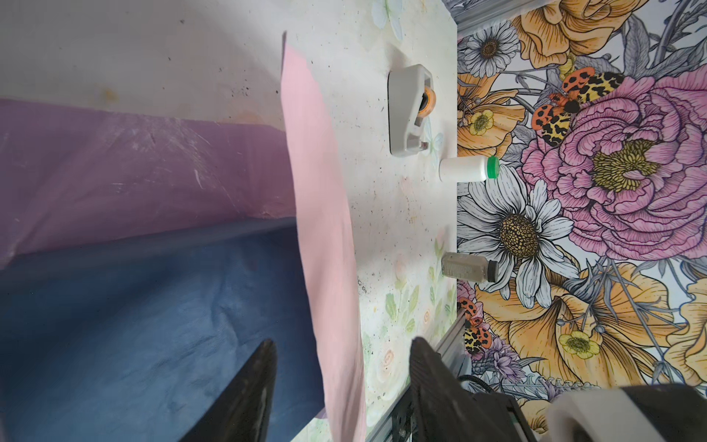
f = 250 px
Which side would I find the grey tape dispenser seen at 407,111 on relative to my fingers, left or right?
right

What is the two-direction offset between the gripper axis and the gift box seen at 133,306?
8.2 cm to the left and 1.3 cm up

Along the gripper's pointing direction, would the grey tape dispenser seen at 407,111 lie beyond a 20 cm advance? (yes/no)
yes

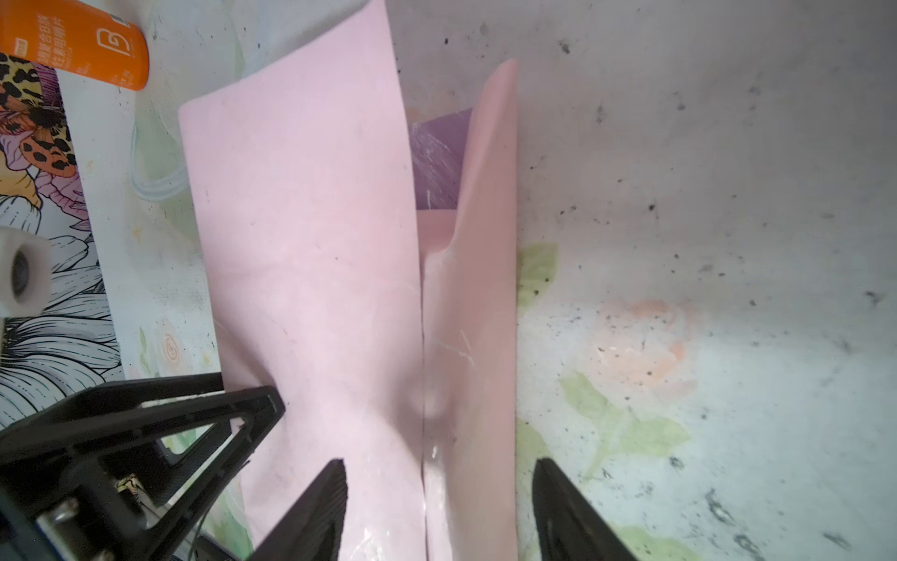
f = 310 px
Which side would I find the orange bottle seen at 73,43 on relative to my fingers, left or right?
left

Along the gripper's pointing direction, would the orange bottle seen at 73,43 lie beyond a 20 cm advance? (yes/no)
yes

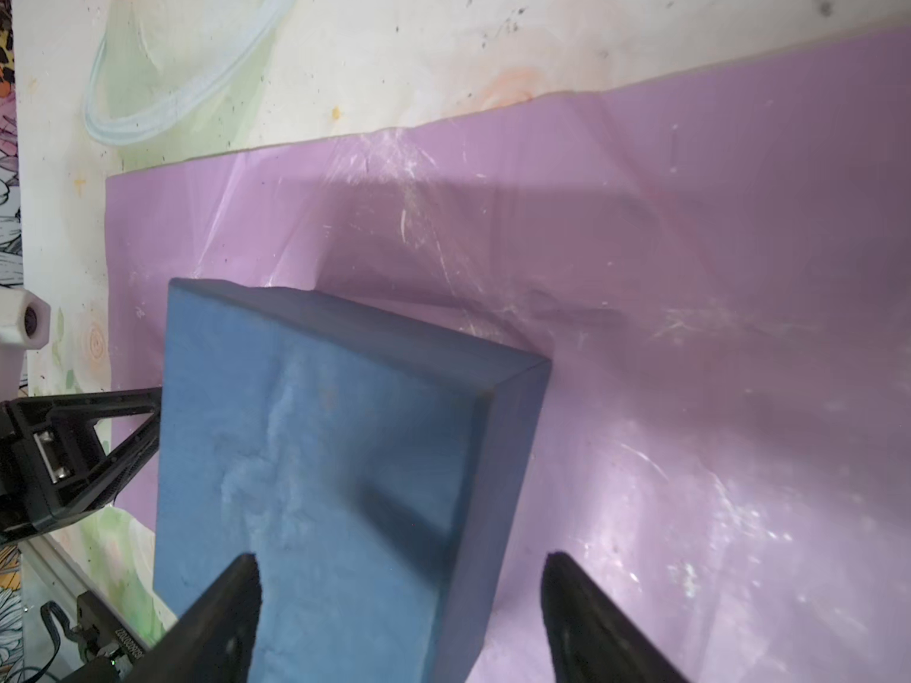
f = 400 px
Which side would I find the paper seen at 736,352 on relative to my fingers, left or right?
right

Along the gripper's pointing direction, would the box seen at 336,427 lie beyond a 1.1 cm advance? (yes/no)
yes

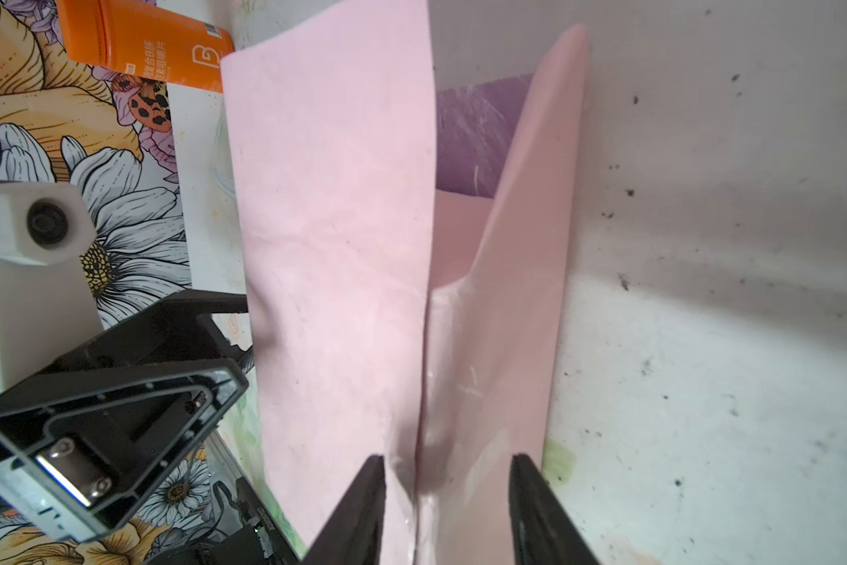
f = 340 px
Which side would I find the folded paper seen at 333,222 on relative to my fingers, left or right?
left

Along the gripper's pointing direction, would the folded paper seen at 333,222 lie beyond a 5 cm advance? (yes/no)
no

